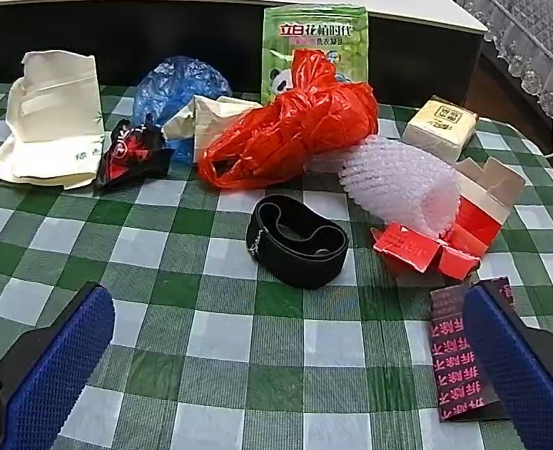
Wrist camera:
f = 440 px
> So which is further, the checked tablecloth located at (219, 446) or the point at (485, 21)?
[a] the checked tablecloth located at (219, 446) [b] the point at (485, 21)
[b]
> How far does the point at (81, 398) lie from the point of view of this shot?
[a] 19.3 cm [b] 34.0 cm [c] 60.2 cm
[a]
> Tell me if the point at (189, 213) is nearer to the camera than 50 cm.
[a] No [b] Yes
[b]
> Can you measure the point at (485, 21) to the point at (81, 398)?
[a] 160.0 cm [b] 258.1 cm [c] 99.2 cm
[a]
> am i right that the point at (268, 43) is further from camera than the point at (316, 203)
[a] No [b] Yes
[b]
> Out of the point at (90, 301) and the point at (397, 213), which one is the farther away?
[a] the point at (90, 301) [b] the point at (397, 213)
[b]
